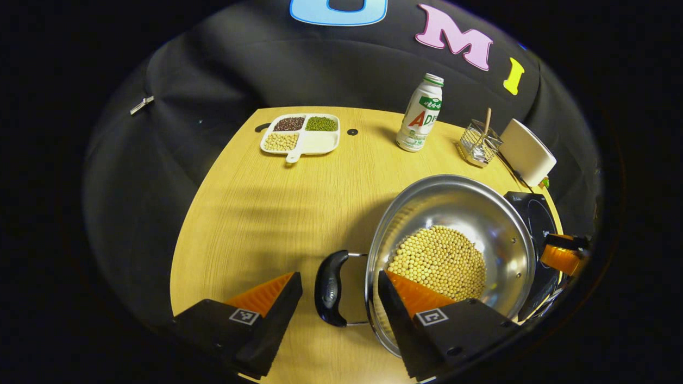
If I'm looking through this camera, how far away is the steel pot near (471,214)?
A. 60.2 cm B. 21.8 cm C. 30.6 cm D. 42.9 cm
B
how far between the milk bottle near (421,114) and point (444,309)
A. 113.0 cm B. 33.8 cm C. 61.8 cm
B
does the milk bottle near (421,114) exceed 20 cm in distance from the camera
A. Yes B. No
A
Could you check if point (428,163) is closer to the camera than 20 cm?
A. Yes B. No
B
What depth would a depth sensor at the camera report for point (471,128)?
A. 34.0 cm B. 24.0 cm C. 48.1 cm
A
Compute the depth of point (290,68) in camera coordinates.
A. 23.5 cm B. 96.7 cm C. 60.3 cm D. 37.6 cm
D
